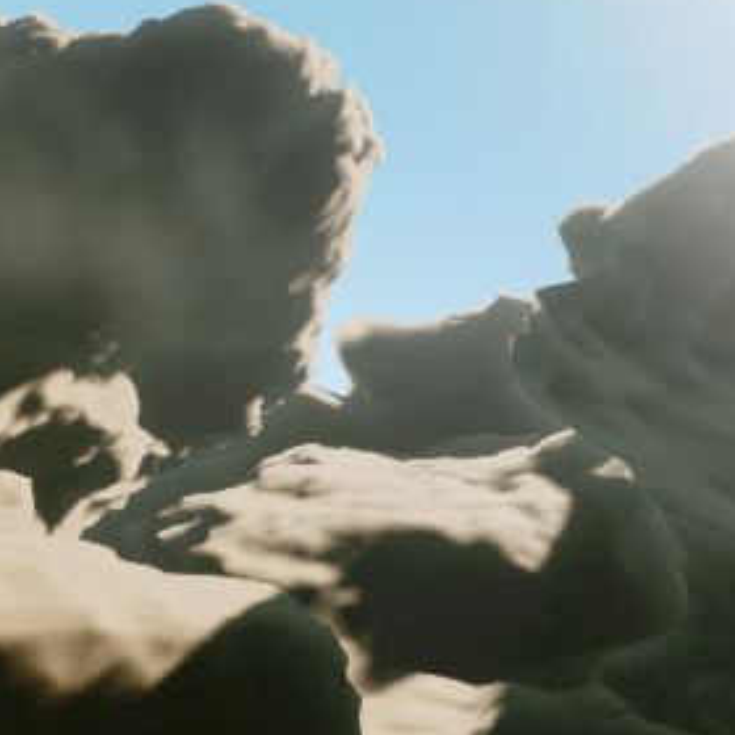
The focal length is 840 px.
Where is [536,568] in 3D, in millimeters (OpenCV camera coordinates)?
(5549, 6466, 30996)

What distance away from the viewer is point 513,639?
3032cm

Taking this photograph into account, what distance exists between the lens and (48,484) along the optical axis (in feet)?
105

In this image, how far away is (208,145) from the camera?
3648cm

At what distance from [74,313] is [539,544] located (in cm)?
1872

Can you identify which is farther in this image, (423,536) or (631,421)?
(423,536)

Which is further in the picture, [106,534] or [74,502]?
[106,534]

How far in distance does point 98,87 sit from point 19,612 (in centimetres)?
2991

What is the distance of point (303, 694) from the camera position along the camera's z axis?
9.03 meters

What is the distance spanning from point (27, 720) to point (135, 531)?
43.7 m

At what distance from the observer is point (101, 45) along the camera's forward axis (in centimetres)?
3609

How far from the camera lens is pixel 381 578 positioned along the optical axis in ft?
104

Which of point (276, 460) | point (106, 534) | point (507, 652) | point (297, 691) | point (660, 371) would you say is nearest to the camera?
point (297, 691)

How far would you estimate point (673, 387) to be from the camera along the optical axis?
1209cm

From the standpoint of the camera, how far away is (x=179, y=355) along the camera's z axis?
147ft

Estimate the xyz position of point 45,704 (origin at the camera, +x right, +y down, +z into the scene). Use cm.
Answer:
(-286, 288, 778)

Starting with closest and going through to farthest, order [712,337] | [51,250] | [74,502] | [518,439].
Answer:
[712,337], [51,250], [74,502], [518,439]

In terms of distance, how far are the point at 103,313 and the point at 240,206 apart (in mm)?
10237

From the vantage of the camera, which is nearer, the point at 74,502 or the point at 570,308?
the point at 570,308

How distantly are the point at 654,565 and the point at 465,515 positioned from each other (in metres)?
6.94

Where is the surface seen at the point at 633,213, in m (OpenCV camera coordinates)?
(3.45, -2.09, 11.21)

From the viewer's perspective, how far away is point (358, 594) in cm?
3071

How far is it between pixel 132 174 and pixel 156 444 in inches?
534
